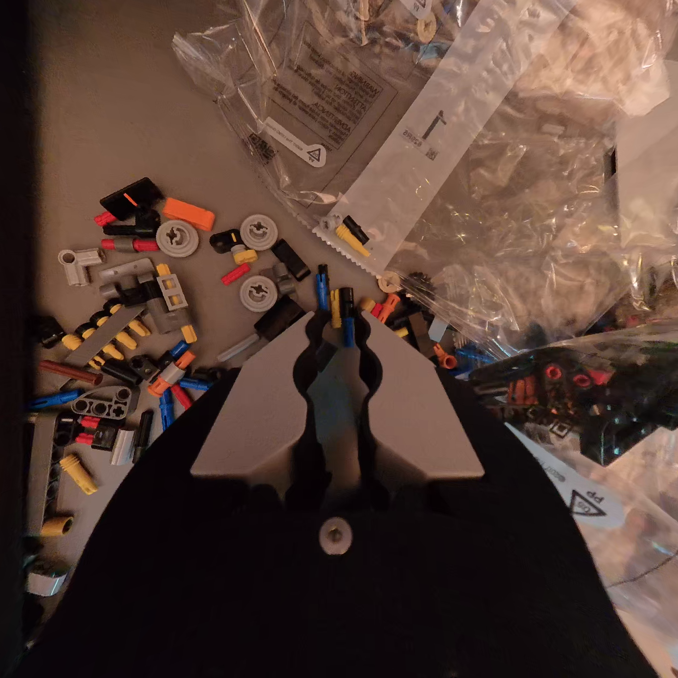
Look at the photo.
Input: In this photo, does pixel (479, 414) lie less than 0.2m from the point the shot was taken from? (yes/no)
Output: yes
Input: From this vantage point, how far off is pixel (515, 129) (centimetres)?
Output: approximately 17.2cm
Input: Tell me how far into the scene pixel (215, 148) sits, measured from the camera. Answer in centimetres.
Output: approximately 14.9cm
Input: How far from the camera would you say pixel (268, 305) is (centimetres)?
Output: approximately 14.7cm
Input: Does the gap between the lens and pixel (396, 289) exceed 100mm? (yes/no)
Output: yes
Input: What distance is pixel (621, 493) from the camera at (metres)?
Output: approximately 0.142m
